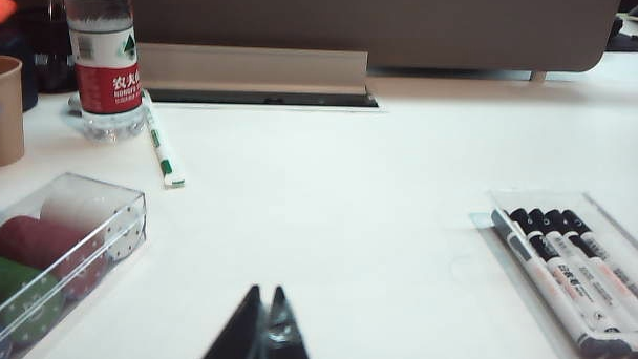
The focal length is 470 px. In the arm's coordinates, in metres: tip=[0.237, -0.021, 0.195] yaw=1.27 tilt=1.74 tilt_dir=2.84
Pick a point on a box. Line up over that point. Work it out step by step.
Box: at (601, 217)
Going straight down, the gripper lands: below the picture
Gap right in the picture ≈ 0.268 m
Gap up in the picture ≈ 0.288 m
Picture right, in the arm's axes = (cos(yaw), sin(yaw)) = (cos(1.27), sin(1.27)) = (0.296, 0.955)
Picture up, in the arm's axes = (-sin(yaw), cos(yaw)) = (-0.955, 0.296)
Move = gap right · picture right + gap up · picture up = 0.268 · (0.296, 0.955) + 0.288 · (-0.955, 0.296) = (-0.196, 0.341) m
Goal = tip + move = (0.237, -0.021) + (-0.196, 0.341) = (0.041, 0.320) m
Distance to move = √((-0.196)² + 0.341²) = 0.393 m
Lined up before moving (within 0.02 m)? 0.393 ≥ 0.02, so no
